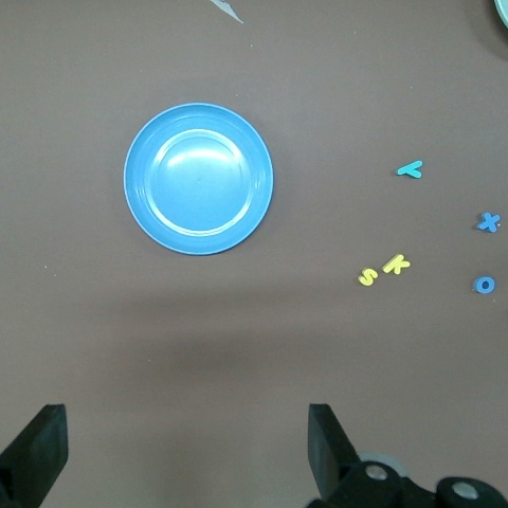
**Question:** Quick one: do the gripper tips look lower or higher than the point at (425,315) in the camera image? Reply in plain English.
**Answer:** The gripper tips are lower in the camera image.

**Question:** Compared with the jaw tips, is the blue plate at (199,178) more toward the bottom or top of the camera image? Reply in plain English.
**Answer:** The blue plate at (199,178) is nearer the top of the camera image than the jaw tips.

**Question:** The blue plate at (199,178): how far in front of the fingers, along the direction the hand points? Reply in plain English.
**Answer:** The forward distance from the fingertips along the gripper's axis to the blue plate at (199,178) is 408 mm.

